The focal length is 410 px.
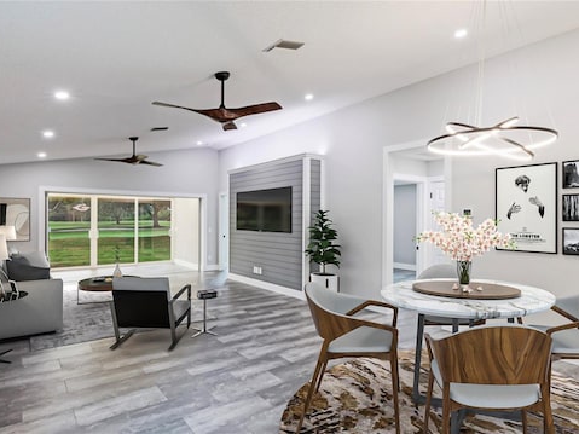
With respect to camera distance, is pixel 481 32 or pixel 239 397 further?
pixel 481 32

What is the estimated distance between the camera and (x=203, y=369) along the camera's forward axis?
12.0 feet

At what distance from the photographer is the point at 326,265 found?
6.68 metres

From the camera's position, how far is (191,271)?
424 inches

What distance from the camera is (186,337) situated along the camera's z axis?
4575mm

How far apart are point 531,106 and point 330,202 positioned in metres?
3.27

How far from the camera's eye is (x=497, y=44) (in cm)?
409

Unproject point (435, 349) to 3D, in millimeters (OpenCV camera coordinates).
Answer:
(725, 659, 2004)

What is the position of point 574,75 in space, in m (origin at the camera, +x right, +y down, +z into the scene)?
(2.72, -1.35, 3.83)

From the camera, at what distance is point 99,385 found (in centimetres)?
332

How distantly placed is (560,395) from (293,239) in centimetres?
465

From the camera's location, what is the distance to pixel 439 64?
182 inches

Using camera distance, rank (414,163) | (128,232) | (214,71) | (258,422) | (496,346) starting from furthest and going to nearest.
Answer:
(128,232), (414,163), (214,71), (258,422), (496,346)

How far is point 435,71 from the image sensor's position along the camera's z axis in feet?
16.0

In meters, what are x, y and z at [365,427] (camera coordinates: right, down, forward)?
(0.50, 1.37, 2.64)

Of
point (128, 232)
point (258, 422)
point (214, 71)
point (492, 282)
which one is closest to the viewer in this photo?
point (258, 422)

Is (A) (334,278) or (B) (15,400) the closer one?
(B) (15,400)

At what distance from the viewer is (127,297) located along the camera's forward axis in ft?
13.6

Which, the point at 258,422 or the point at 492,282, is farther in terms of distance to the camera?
the point at 492,282

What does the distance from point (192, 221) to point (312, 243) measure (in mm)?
6035

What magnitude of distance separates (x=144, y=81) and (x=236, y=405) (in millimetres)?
3012

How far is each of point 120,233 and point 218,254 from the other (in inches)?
112

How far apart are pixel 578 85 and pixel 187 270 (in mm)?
9468
